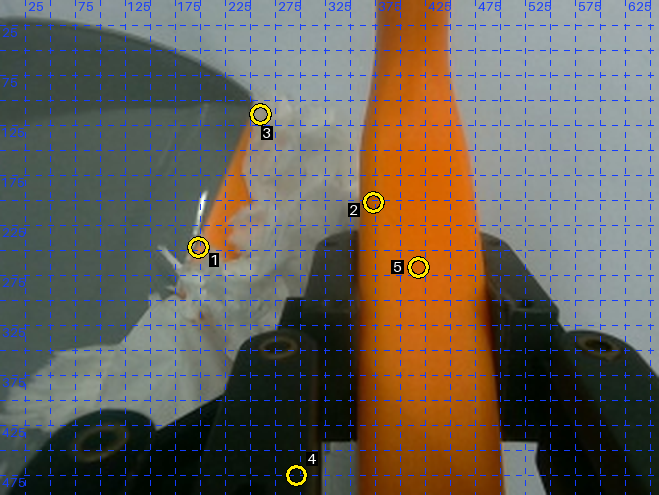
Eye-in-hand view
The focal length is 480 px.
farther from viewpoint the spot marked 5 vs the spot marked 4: the spot marked 5
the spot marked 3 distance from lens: 7 in
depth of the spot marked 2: 4 in
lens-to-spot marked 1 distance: 7 in
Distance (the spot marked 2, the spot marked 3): 4 in
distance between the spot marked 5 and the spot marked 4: 2 in
